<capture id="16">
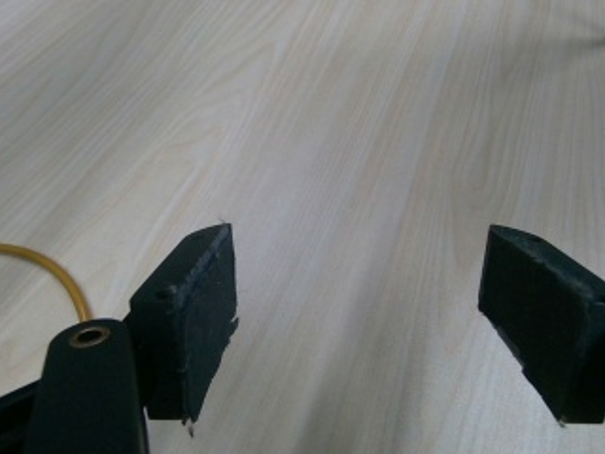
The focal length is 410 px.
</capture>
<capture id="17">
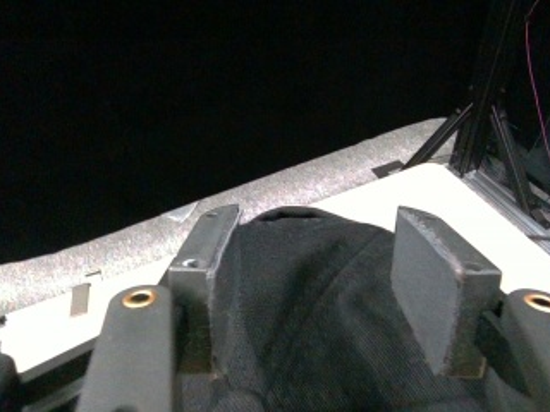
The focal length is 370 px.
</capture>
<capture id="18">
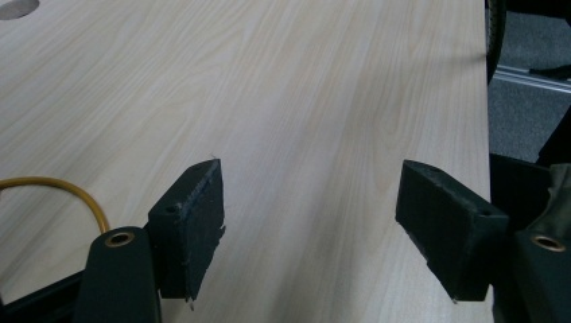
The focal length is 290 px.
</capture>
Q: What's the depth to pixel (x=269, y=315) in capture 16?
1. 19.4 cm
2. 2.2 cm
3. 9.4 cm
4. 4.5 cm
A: 1
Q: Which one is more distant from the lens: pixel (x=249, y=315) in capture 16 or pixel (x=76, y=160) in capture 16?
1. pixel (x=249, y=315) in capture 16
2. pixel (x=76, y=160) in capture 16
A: 2
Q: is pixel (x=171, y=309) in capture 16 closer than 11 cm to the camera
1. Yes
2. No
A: 1
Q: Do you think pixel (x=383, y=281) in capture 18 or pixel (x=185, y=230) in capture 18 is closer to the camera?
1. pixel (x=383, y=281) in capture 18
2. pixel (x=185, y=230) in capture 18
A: 2
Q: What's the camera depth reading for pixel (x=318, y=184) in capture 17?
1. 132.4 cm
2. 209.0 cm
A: 1
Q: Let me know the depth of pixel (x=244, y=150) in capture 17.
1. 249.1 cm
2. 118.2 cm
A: 2
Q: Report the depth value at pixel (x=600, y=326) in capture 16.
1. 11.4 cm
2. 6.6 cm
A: 2
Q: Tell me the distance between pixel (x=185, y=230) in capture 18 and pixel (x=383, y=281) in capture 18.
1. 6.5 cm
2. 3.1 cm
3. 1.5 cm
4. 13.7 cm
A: 4
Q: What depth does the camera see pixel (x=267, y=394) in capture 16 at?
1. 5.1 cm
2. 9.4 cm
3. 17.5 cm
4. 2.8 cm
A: 3
